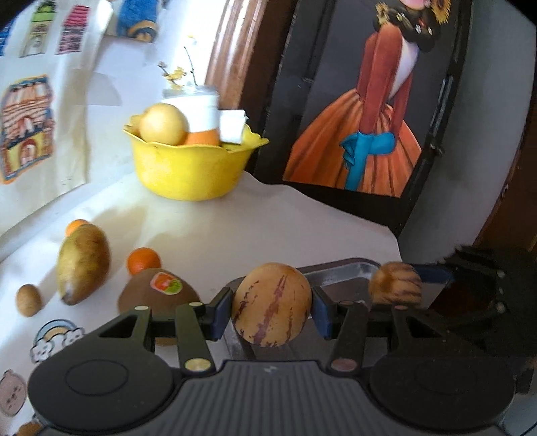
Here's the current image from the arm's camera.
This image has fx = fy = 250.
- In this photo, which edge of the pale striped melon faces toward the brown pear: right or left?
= left
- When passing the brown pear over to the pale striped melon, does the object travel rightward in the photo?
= yes
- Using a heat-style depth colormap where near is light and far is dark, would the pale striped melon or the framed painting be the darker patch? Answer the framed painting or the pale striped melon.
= the framed painting
